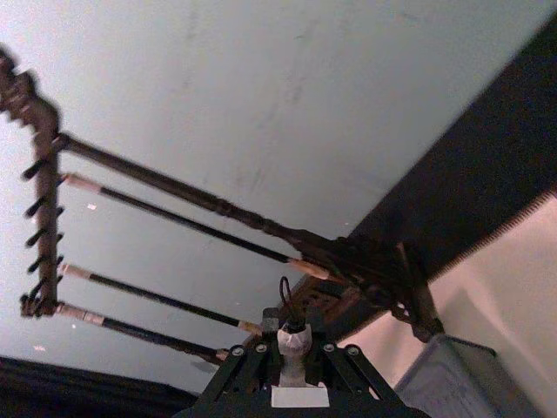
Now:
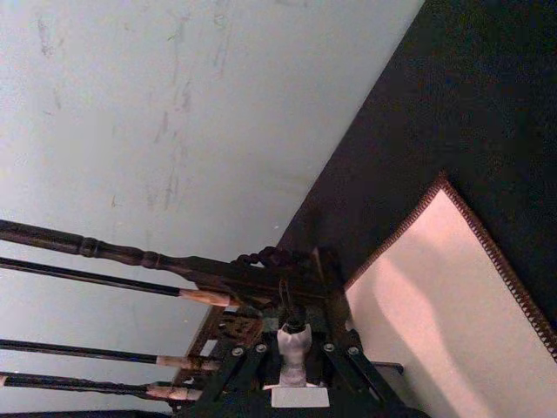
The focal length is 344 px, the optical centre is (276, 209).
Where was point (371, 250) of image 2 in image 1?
[461, 248]
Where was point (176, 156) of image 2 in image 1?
[273, 143]
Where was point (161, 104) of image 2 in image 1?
[273, 95]
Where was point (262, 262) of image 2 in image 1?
[356, 246]
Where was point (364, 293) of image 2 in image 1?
[451, 286]
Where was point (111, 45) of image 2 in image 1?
[246, 38]
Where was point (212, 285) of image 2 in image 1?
[316, 257]
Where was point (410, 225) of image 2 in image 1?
[511, 226]
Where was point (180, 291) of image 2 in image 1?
[287, 258]
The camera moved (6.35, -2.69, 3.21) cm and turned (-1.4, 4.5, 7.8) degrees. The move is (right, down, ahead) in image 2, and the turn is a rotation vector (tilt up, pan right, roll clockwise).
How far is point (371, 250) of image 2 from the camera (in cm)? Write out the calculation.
Same point in image 1: (461, 248)
Lens distortion: small
Without the rotation = (461, 248) rotated by (1.4, -4.5, -7.8) degrees = (430, 216)
Parallax in x = 430 − 371 = 59 px
Pixels from centre = 430 − 276 = 154 px
Depth = (focal length × move right − pixels from centre × move ahead) / parallax = (344 × 6.35 − 154 × 3.21) / 59 = (2184.4 − 494.34) / 59 = 1690.06 / 59 = 28.6 cm
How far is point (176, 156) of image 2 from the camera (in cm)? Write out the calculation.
Same point in image 1: (273, 143)
Lens distortion: small
Without the rotation = (273, 143) rotated by (1.4, -4.5, -7.8) degrees = (236, 137)
Parallax in x = 236 − 176 = 60 px
Pixels from centre = 236 − 276 = -40 px
Depth = (focal length × move right − pixels from centre × move ahead) / parallax = (344 × 6.35 − (-40) × 3.21) / 60 = (2184.4 − (-128.4)) / 60 = 2312.8 / 60 = 38.5 cm
